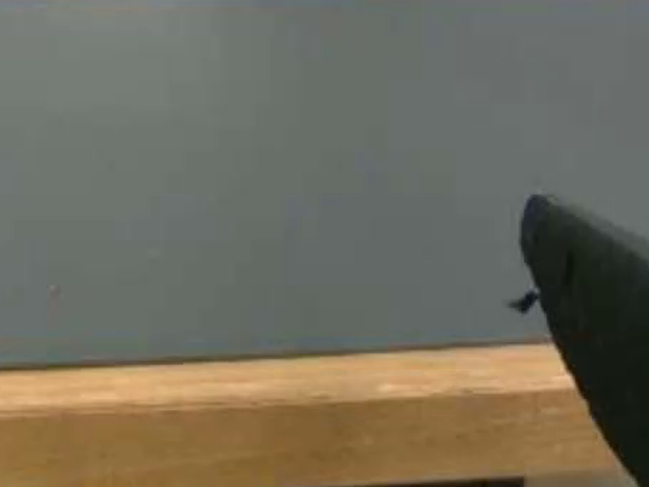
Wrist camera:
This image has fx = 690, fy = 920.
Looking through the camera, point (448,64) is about 0.42 metres away.
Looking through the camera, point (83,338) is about 0.19 metres away.
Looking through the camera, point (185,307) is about 0.21 metres away.
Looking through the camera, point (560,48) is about 0.46 metres away.
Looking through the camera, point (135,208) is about 0.26 metres away.
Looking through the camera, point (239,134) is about 0.32 metres away.
